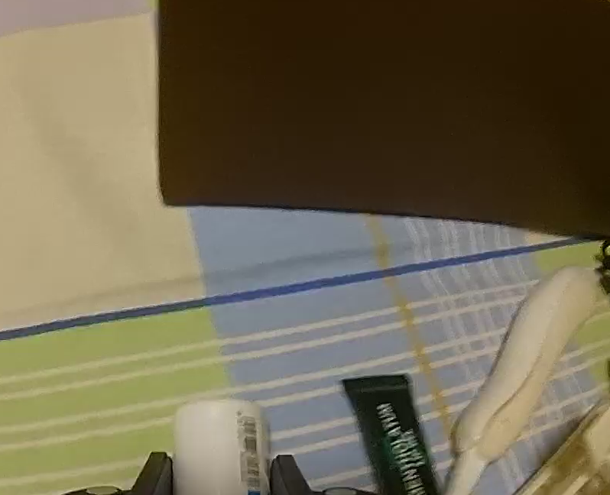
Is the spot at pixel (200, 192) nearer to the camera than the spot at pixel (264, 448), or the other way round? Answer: The spot at pixel (264, 448)
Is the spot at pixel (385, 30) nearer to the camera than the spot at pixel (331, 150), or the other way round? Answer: The spot at pixel (385, 30)
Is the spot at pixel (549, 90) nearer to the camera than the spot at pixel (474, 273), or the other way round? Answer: The spot at pixel (549, 90)
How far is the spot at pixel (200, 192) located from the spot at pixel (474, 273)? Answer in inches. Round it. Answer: Around 4 inches
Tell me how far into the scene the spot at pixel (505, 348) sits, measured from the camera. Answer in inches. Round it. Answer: Around 8 inches
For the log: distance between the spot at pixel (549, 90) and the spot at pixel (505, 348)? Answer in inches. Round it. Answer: Around 4 inches
